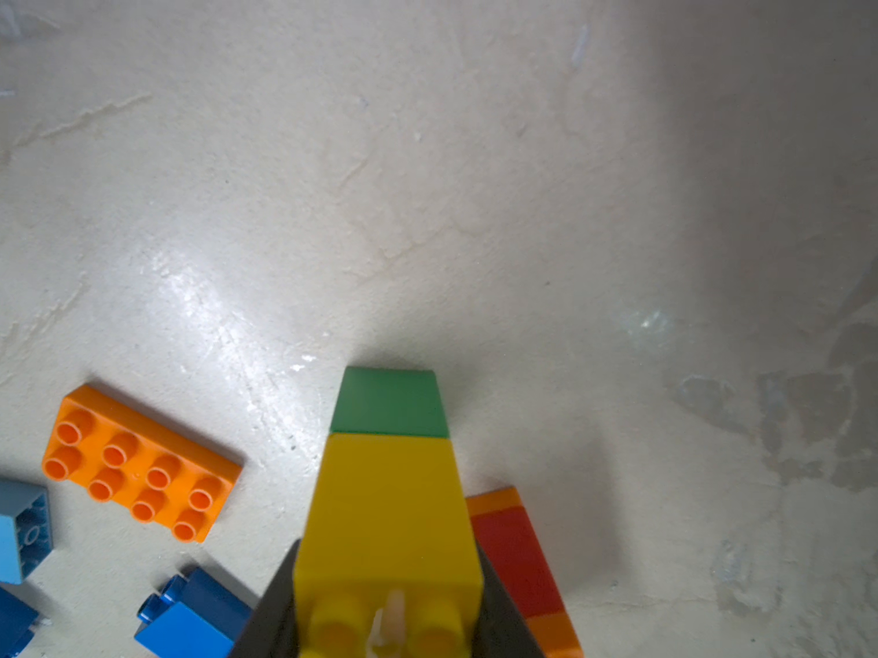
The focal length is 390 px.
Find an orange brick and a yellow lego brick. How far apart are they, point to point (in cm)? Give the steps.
Orange brick: at (136, 464), depth ≈ 14.2 cm
Yellow lego brick: at (386, 555), depth ≈ 7.3 cm
Gap across the image ≈ 9.0 cm
Depth gap = 14.2 - 7.3 = 6.9 cm
Total distance = √(gap across the image² + depth gap²) = √(9.0² + 6.9²) = 11.3 cm
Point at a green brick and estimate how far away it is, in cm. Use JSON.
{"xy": [386, 401], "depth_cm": 11.9}
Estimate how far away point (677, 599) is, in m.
0.171
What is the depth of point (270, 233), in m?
0.124
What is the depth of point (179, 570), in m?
0.171
